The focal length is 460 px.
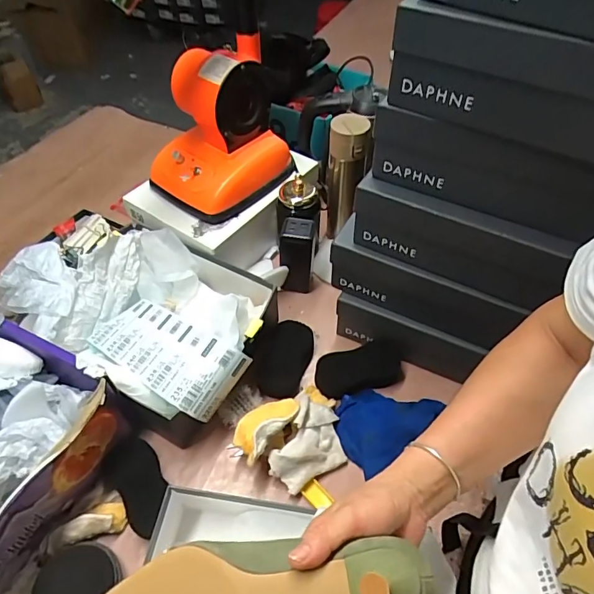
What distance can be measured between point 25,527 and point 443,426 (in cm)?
45.8

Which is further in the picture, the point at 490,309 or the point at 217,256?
the point at 217,256

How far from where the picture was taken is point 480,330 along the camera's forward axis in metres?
0.59

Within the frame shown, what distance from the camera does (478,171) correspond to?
0.48 metres

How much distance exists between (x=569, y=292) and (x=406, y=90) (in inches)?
10.19

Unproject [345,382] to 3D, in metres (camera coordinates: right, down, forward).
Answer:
(0.075, 0.131, 0.698)

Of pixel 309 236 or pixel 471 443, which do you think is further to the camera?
pixel 309 236

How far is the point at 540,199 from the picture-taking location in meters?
0.47

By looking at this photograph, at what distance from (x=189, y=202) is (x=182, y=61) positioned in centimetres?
21.5

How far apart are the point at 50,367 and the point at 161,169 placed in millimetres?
361

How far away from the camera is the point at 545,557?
0.29m

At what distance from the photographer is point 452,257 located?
21.60 inches

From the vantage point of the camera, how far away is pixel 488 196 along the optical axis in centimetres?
49.3

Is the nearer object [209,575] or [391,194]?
[209,575]

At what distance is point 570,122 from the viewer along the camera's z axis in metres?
0.40

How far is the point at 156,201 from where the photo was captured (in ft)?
2.57

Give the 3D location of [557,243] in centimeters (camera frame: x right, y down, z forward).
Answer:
(27.2, -5.6, 47.7)

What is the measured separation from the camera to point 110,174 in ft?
3.50

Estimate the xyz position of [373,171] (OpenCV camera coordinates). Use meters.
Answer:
(0.093, -0.151, 0.550)

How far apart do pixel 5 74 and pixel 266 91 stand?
2.04 meters

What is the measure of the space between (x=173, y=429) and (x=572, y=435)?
503 millimetres

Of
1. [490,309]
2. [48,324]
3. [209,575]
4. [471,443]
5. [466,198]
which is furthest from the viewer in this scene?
[48,324]

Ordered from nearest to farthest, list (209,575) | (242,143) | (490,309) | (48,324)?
(209,575) < (490,309) < (48,324) < (242,143)
